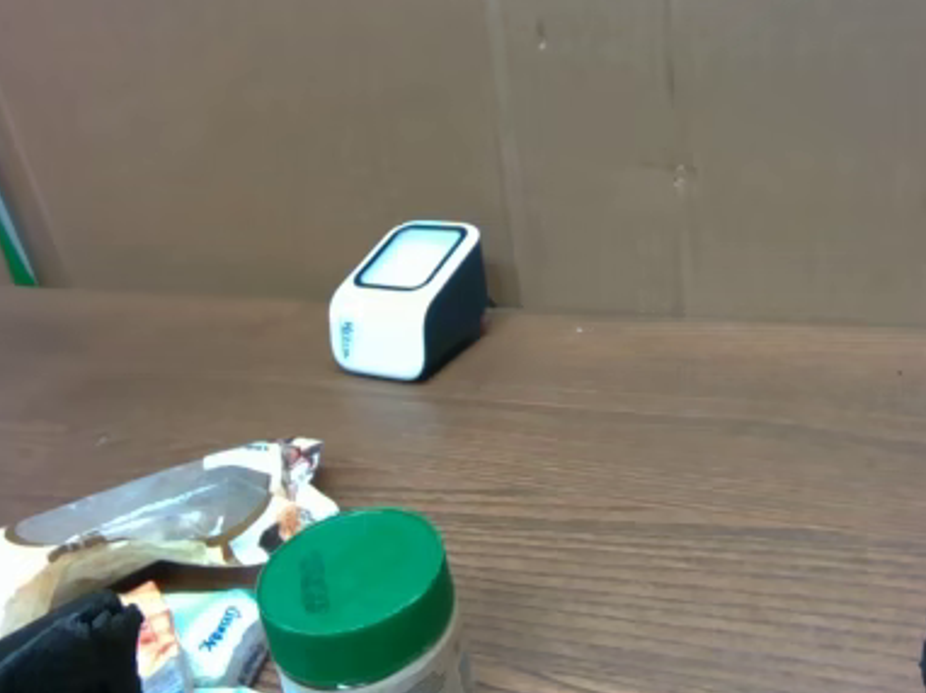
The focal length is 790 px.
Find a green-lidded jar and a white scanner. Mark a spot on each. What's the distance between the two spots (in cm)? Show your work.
Green-lidded jar: at (359, 645), depth: about 24.9 cm
White scanner: at (408, 299), depth: about 58.0 cm
Offset in the image plane: about 13.8 cm
Depth offset = 58.0 - 24.9 = 33.1 cm
Straight-line distance = sqrt(offset in the image plane^2 + depth offset^2) = sqrt(13.8^2 + 33.1^2) = 35.9 cm
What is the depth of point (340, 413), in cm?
56.0
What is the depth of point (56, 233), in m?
0.95
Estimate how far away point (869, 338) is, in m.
0.58
